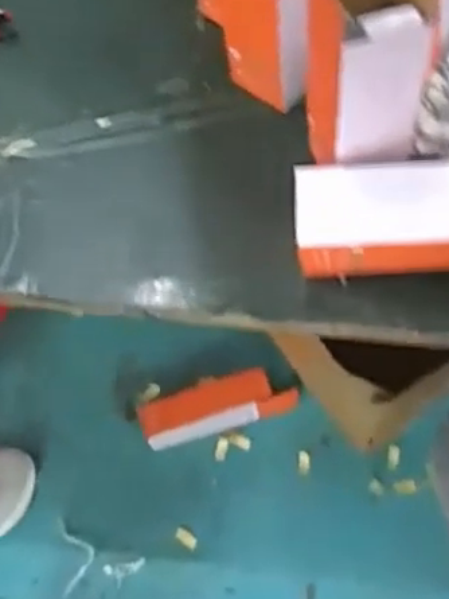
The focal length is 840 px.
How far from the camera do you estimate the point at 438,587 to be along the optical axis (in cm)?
123.3

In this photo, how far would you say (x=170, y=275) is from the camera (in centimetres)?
66.6

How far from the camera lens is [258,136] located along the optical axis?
703 millimetres

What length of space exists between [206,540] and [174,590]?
3.43 inches

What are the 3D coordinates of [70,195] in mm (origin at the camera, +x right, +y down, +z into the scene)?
(-125, -85, 702)

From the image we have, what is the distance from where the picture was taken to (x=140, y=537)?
1.360m

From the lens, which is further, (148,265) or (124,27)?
(124,27)

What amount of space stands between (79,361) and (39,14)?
0.809 meters

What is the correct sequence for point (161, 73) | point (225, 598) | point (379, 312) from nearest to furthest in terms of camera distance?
point (379, 312), point (161, 73), point (225, 598)

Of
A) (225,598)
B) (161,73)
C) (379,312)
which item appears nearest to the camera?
(379,312)

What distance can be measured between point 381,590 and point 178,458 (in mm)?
384

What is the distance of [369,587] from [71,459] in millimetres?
520

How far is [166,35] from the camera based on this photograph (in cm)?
73.9

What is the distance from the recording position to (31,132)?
2.364 feet

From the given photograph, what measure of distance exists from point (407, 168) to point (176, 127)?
210 millimetres

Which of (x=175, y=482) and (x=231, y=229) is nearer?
(x=231, y=229)

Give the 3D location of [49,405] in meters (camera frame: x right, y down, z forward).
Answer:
(-0.294, 0.179, 1.459)

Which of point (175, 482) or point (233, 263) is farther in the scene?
point (175, 482)

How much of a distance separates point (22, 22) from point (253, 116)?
0.230 meters

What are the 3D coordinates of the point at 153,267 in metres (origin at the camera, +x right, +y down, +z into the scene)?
(-0.055, -0.026, 0.673)

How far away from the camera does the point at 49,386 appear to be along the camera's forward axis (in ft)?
4.827

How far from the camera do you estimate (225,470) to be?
4.555ft

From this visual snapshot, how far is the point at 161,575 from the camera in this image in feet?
4.378
